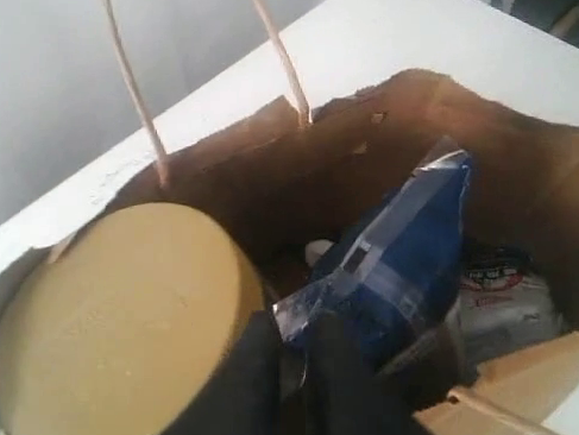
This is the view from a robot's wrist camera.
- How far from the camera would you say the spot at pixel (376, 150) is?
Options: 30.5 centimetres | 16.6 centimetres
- 30.5 centimetres
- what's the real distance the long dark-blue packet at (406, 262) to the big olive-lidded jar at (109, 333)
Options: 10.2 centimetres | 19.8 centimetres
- 10.2 centimetres
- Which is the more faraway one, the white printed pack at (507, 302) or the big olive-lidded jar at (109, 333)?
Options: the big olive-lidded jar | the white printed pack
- the white printed pack
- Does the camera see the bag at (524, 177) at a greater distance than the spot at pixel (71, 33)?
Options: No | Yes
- No
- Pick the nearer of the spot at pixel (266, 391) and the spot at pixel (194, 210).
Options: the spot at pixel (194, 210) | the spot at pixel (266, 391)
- the spot at pixel (266, 391)
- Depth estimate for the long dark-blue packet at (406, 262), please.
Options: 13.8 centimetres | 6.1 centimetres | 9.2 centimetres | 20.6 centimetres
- 20.6 centimetres
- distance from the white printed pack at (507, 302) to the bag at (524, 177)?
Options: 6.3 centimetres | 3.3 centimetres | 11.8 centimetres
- 6.3 centimetres
